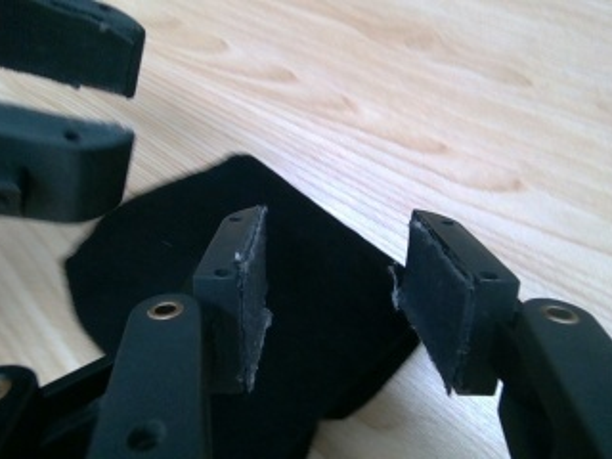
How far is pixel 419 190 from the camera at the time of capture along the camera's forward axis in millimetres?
167

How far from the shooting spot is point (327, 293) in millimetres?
118

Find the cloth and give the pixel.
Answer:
[157, 259]

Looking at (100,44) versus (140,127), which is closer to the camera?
(100,44)

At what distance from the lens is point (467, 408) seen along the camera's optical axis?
0.125 meters

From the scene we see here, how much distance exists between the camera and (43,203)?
8.7 centimetres

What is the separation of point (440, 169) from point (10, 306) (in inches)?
7.01

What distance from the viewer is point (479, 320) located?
6.6cm

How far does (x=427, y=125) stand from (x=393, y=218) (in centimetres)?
5.2

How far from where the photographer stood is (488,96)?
0.626 ft

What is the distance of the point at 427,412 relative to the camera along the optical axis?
0.125 metres

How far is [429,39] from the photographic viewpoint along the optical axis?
21.6 centimetres

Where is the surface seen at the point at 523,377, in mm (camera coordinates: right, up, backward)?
(32, -22, -60)

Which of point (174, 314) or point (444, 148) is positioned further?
point (444, 148)

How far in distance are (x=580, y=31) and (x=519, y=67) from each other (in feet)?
0.142

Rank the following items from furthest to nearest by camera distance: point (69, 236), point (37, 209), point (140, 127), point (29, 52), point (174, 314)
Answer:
point (140, 127), point (69, 236), point (29, 52), point (37, 209), point (174, 314)

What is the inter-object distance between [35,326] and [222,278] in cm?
12.4

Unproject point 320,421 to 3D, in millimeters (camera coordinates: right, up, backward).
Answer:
(4, -57, -123)
